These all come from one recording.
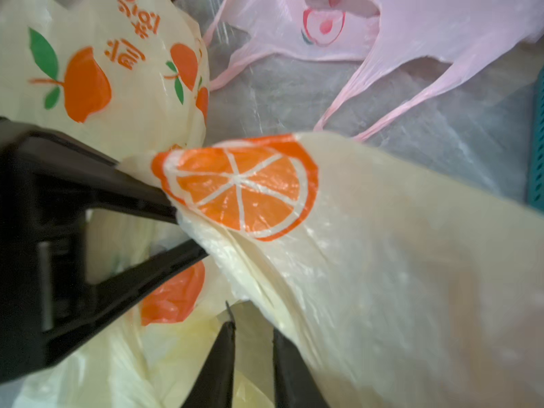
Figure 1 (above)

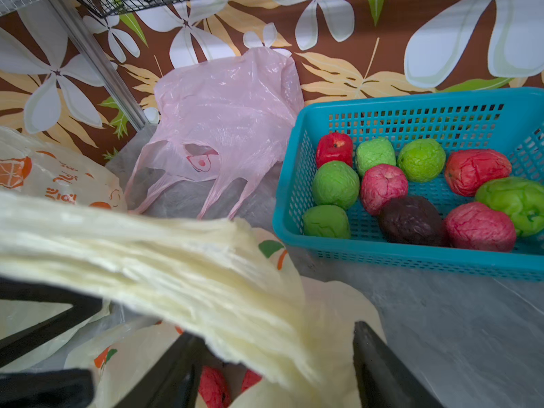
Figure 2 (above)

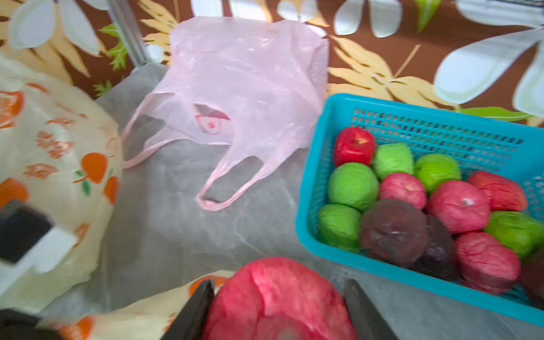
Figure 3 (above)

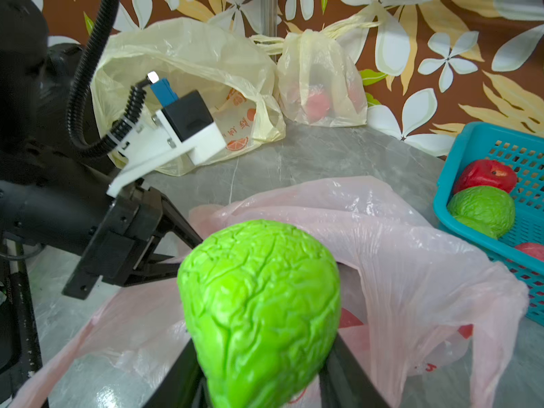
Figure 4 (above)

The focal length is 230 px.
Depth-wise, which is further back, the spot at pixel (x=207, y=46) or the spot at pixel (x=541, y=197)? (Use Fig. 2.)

Of the pair the spot at pixel (x=207, y=46) and the spot at pixel (x=541, y=197), the one farther out is the spot at pixel (x=207, y=46).

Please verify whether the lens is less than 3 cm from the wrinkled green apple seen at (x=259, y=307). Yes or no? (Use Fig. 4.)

No

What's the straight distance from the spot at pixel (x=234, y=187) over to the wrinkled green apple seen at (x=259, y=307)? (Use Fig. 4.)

The 3D distance between the spot at pixel (x=234, y=187) and the wrinkled green apple seen at (x=259, y=307) comes to 38.6 cm.

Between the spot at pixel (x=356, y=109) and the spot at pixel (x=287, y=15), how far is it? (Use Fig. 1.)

Straight-line distance, the spot at pixel (x=287, y=15) to the spot at pixel (x=356, y=109): 16.0 cm.

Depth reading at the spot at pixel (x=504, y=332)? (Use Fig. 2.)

The distance from the camera to the spot at pixel (x=504, y=332) is 25.0 cm.

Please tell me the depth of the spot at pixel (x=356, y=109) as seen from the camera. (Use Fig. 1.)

The distance from the camera to the spot at pixel (x=356, y=109) is 29.5 cm.

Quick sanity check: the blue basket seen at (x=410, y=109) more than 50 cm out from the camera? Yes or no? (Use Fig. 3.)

No

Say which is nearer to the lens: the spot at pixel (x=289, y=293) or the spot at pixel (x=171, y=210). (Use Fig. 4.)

From the camera's viewpoint, the closer of the spot at pixel (x=289, y=293) and the spot at pixel (x=171, y=210) is the spot at pixel (x=289, y=293).

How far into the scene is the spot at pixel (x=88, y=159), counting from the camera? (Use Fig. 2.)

In camera coordinates, the spot at pixel (x=88, y=159) has a depth of 44.7 cm.

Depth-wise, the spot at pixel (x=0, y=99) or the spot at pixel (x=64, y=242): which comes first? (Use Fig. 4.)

Between the spot at pixel (x=0, y=99) and the spot at pixel (x=64, y=242), the one that comes first in depth is the spot at pixel (x=0, y=99).

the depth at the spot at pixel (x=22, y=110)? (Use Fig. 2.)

The camera sees the spot at pixel (x=22, y=110) at a depth of 51.3 cm.

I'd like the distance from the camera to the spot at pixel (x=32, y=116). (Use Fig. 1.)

The spot at pixel (x=32, y=116) appears at a camera distance of 13.4 cm.

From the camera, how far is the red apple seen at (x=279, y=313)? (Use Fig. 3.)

The red apple seen at (x=279, y=313) appears at a camera distance of 7.8 cm.

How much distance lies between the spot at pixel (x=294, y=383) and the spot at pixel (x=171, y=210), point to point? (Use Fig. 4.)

A string stretched from the spot at pixel (x=294, y=383) to the spot at pixel (x=171, y=210) would measure 15.8 cm.

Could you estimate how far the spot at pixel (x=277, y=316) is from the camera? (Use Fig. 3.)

The camera's distance to the spot at pixel (x=277, y=316) comes out to 7.7 cm.

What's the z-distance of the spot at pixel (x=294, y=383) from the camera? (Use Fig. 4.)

The camera is separated from the spot at pixel (x=294, y=383) by 6.6 cm.

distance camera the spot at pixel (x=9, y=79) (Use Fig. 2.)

In camera coordinates, the spot at pixel (x=9, y=79) has a depth of 48.8 cm.

